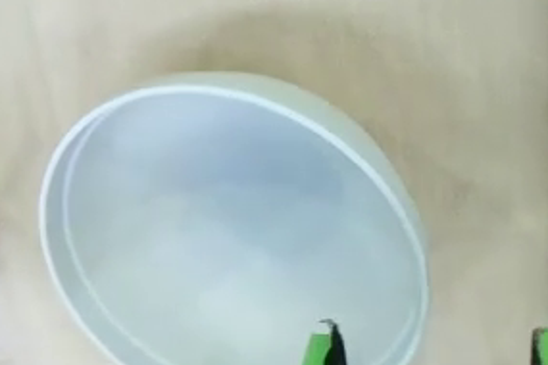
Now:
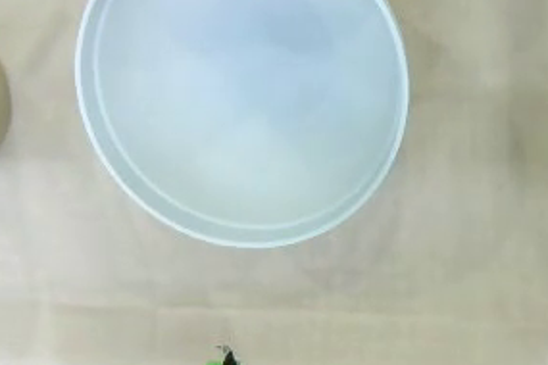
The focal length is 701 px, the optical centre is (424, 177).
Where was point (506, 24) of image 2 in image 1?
out of view
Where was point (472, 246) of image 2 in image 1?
out of view
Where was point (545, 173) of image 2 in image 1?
out of view
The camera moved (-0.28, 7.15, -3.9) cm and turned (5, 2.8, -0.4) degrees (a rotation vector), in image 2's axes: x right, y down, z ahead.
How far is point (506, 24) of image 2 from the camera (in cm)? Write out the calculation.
Same point in image 1: out of view, so can't triangulate
Estimated depth ≈ 25.7 cm
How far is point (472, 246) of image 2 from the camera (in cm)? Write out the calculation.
Same point in image 1: out of view, so can't triangulate
Estimated depth ≈ 29.6 cm
